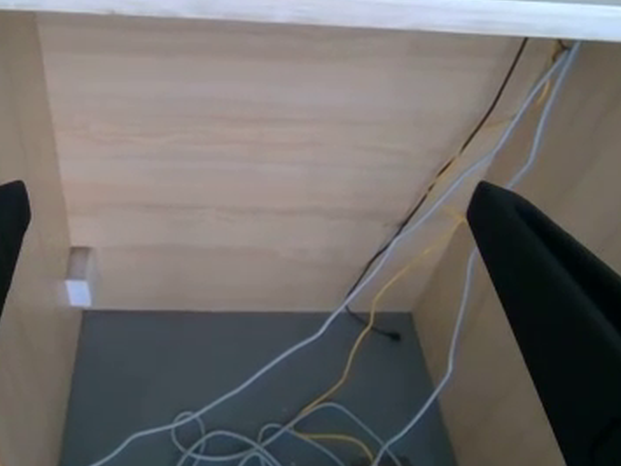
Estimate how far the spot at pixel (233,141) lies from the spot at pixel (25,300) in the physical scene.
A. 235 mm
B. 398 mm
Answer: B.
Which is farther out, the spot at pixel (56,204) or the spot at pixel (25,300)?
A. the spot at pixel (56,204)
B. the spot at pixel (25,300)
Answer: A.
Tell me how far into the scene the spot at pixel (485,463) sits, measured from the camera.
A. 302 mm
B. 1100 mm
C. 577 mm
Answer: B.
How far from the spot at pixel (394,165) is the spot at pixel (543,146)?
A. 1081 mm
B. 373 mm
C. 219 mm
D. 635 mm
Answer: C.
